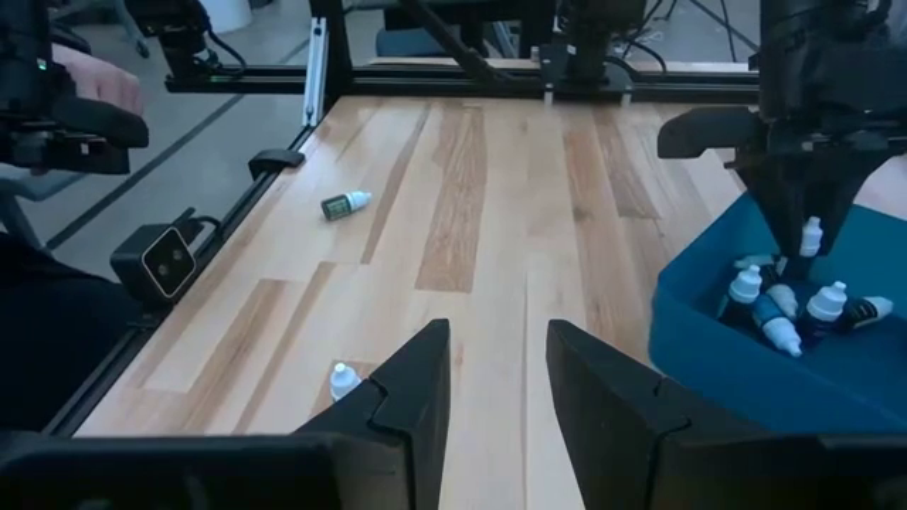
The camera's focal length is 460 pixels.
<question>With two side-by-side cameras at this spot, which would have the smaller pixel offset between views: the small bottle at column 347, row 203 or the white cap at column 826, row 303?
A. the small bottle
B. the white cap</question>
<answer>A. the small bottle</answer>
<question>Want the white cap at column 826, row 303 farther from the image centre? Push it from which side, left or right?
A. left
B. right</question>
<answer>A. left</answer>
<question>If I poke the right side of the small bottle at column 347, row 203, as seen in the image, does it move closer to the white cap at column 826, row 303?
A. no
B. yes</question>
<answer>A. no</answer>
<question>If a printer prints this photo starting from its top edge, which of the white cap at column 826, row 303 or the small bottle at column 347, row 203 gets printed first?
A. the small bottle
B. the white cap</question>
<answer>A. the small bottle</answer>
